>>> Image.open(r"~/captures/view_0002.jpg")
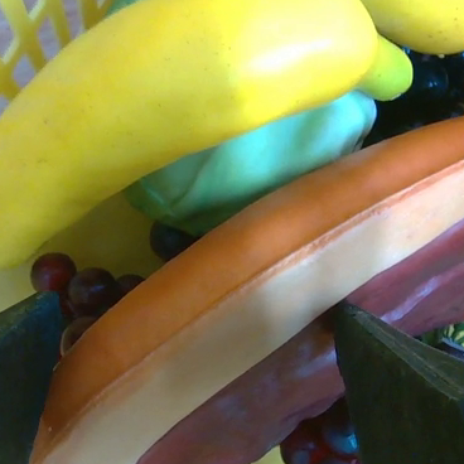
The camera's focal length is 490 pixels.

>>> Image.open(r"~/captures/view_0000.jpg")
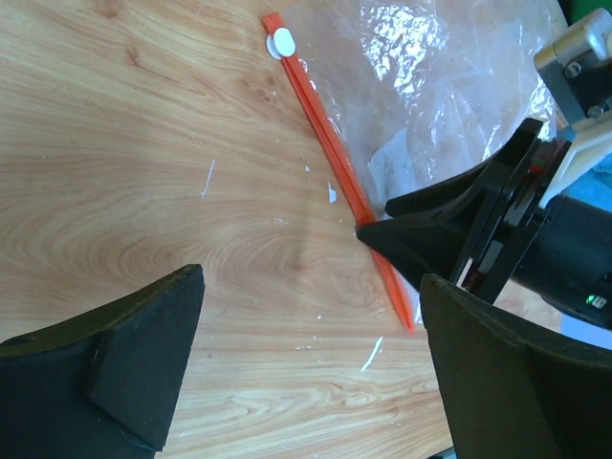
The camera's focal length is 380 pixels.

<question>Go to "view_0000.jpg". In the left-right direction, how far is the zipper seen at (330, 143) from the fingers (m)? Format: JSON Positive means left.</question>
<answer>{"left_m": -0.010}</answer>
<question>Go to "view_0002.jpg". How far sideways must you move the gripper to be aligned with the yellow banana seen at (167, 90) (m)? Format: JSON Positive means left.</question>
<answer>{"left_m": 0.006}</answer>
